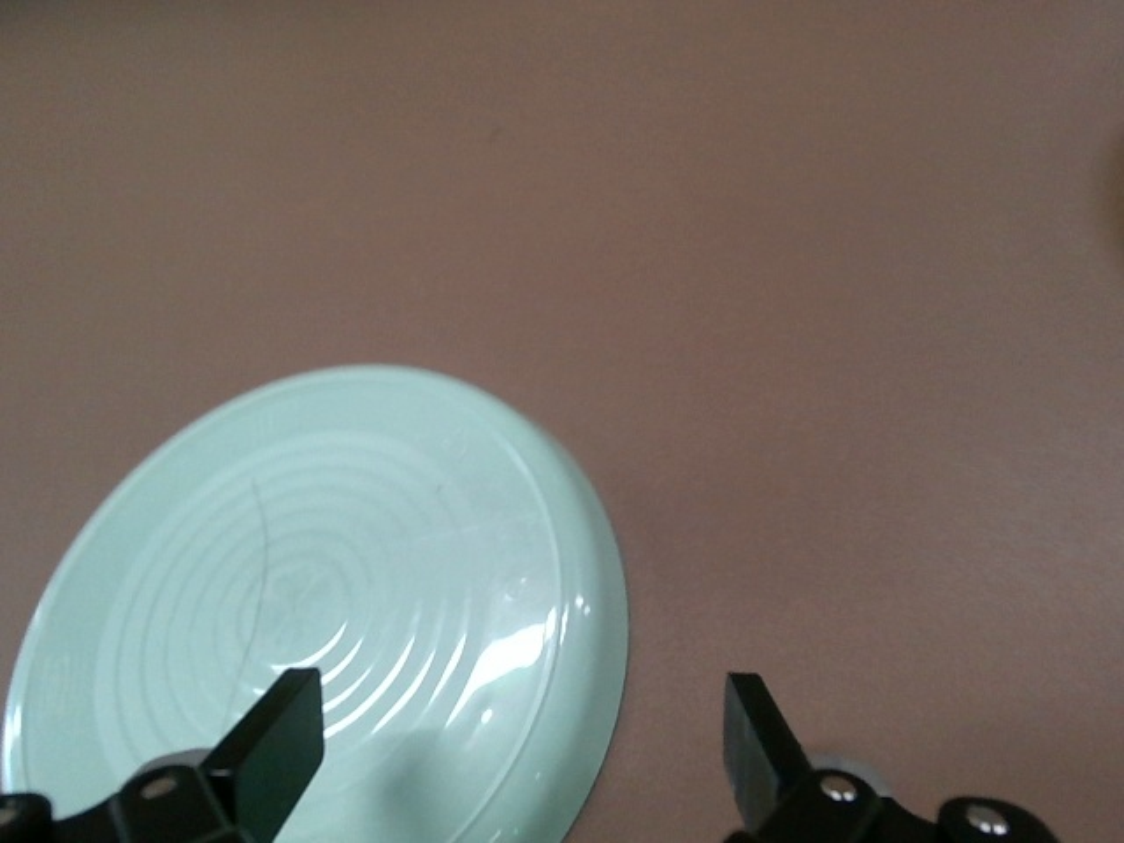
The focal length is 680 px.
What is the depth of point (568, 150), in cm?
29.3
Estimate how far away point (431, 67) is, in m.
0.340
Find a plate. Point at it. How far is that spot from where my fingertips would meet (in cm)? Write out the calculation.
Where the fingertips would meet: at (524, 686), depth ~ 16.4 cm
Plate: at (373, 525), depth ~ 19.9 cm
Forward = object depth - fingertip depth = 19.9 - 16.4 = 3.5 cm
Right of the fingertips ~ -4.6 cm
Down from the fingertips ~ -3.4 cm
Straight-line distance = sqrt(forward**2 + right**2 + down**2) = sqrt(3.5**2 + (-4.6)**2 + (-3.4)**2) = 6.7 cm
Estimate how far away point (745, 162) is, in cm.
27.3
